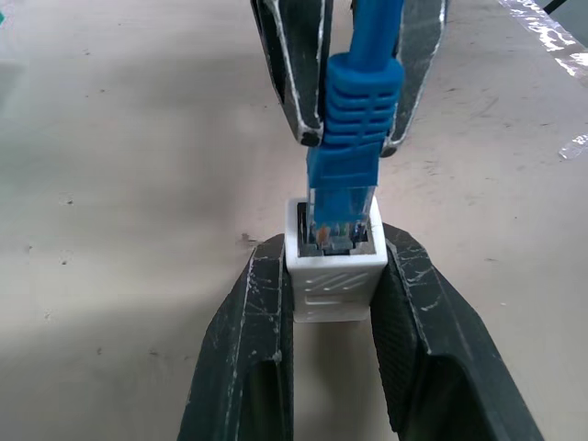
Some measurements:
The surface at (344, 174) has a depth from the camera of 0.067 meters.
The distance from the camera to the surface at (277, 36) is 0.061 meters.
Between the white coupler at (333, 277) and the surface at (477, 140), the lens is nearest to the white coupler at (333, 277).
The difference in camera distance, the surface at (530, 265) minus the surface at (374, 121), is 0.048 meters.
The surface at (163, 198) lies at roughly 0.118 meters from the camera.
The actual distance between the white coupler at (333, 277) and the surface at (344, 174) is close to 0.025 meters.
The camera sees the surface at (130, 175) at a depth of 0.123 meters.
